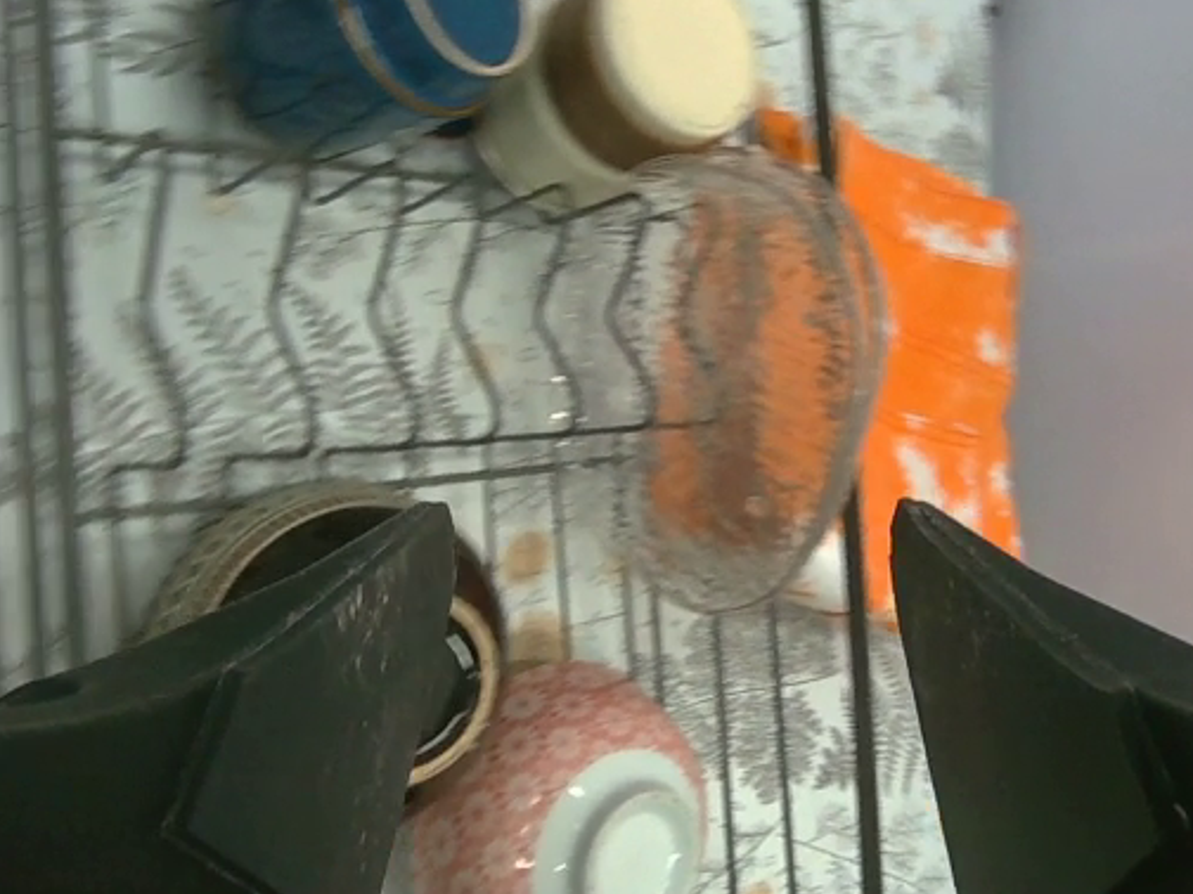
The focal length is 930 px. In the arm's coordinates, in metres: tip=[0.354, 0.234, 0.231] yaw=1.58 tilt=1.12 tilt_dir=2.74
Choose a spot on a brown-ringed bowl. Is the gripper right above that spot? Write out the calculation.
Brown-ringed bowl: pixel (313, 538)
Going straight down, the gripper lands at: (331, 509)
Offset right in the picture ≈ -0.007 m
Offset up in the picture ≈ -0.008 m
Picture right, in the arm's axes = (cos(yaw), sin(yaw)) = (cos(1.58), sin(1.58)) = (-0.009, 1.000)
Picture up, in the arm's axes = (-sin(yaw), cos(yaw)) = (-1.000, -0.009)
Move = offset right × picture right + offset up × picture up = -0.007 × (-0.009, 1.000) + (-0.008) × (-1.000, -0.009) = (0.008, -0.007) m
Target = tip + move = (0.354, 0.234) + (0.008, -0.007) = (0.362, 0.227) m
Length of the move = √(0.008² + (-0.007)²) = 0.011 m
Lined up (within 0.02 m)? 0.011 < 0.02, so yes
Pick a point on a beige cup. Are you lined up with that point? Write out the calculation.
Beige cup: pixel (633, 65)
Going straight down, the gripper lands at: (331, 509)
Offset right in the picture ≈ 0.068 m
Offset up in the picture ≈ 0.137 m
Picture right, in the arm's axes = (cos(yaw), sin(yaw)) = (cos(1.58), sin(1.58)) = (-0.009, 1.000)
Picture up, in the arm's axes = (-sin(yaw), cos(yaw)) = (-1.000, -0.009)
Move = offset right × picture right + offset up × picture up = 0.068 × (-0.009, 1.000) + 0.137 × (-1.000, -0.009) = (-0.138, 0.067) m
Target = tip + move = (0.354, 0.234) + (-0.138, 0.067) = (0.216, 0.301) m
Length of the move = √((-0.138)² + 0.067²) = 0.153 m
Lined up (within 0.02 m)? 0.153 ≥ 0.02, so no
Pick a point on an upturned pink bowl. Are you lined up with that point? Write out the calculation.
Upturned pink bowl: pixel (574, 833)
Going straight down, the gripper lands at: (331, 509)
Offset right in the picture ≈ 0.076 m
Offset up in the picture ≈ -0.105 m
Picture right, in the arm's axes = (cos(yaw), sin(yaw)) = (cos(1.58), sin(1.58)) = (-0.009, 1.000)
Picture up, in the arm's axes = (-sin(yaw), cos(yaw)) = (-1.000, -0.009)
Move = offset right × picture right + offset up × picture up = 0.076 × (-0.009, 1.000) + (-0.105) × (-1.000, -0.009) = (0.104, 0.077) m
Target = tip + move = (0.354, 0.234) + (0.104, 0.077) = (0.458, 0.311) m
Length of the move = √(0.104² + 0.077²) = 0.129 m
Lined up (within 0.02 m)? 0.129 ≥ 0.02, so no
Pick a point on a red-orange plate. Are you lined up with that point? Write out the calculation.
Red-orange plate: pixel (557, 786)
Going straight down, the gripper lands at: (331, 509)
Offset right in the picture ≈ 0.074 m
Offset up in the picture ≈ -0.091 m
Picture right, in the arm's axes = (cos(yaw), sin(yaw)) = (cos(1.58), sin(1.58)) = (-0.009, 1.000)
Picture up, in the arm's axes = (-sin(yaw), cos(yaw)) = (-1.000, -0.009)
Move = offset right × picture right + offset up × picture up = 0.074 × (-0.009, 1.000) + (-0.091) × (-1.000, -0.009) = (0.090, 0.075) m
Target = tip + move = (0.354, 0.234) + (0.090, 0.075) = (0.444, 0.309) m
Length of the move = √(0.090² + 0.075²) = 0.117 m
Lined up (within 0.02 m)? 0.117 ≥ 0.02, so no
